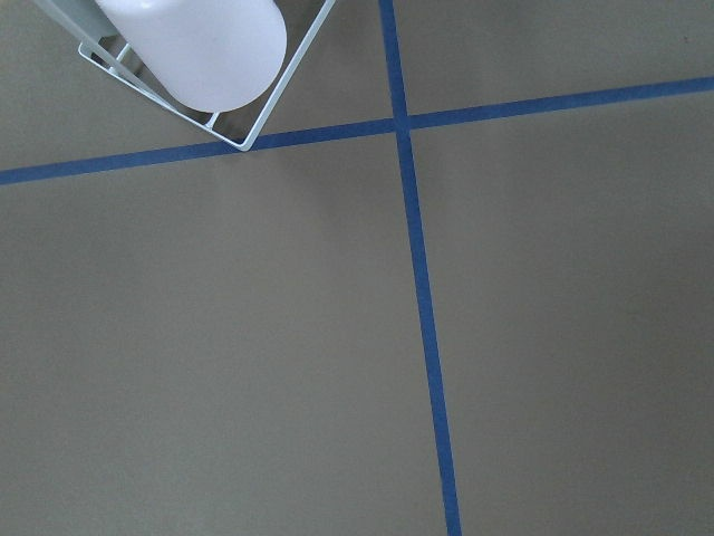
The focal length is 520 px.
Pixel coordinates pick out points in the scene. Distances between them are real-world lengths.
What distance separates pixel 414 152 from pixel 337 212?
0.069 meters

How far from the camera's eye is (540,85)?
14.34 inches

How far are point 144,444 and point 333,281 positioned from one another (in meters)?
0.178

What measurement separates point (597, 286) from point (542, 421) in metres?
0.103

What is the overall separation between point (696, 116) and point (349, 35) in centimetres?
25.0

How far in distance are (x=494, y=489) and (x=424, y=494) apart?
0.050m

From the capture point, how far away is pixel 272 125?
1.206 feet

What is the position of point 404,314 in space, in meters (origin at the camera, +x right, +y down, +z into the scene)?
(0.033, 0.031, 0.367)

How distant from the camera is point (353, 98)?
367mm

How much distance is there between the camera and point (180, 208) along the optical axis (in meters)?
0.369

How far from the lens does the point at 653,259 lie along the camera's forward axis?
0.364 metres

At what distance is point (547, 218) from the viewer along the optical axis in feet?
1.197

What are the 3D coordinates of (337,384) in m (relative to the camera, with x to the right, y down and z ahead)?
(-0.014, 0.081, 0.368)

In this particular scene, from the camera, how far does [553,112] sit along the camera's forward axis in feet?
1.195

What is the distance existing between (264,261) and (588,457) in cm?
26.7

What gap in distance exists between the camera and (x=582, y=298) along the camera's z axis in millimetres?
365

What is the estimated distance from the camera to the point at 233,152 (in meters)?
0.368

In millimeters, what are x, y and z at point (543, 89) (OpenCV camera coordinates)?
(131, -127, 364)
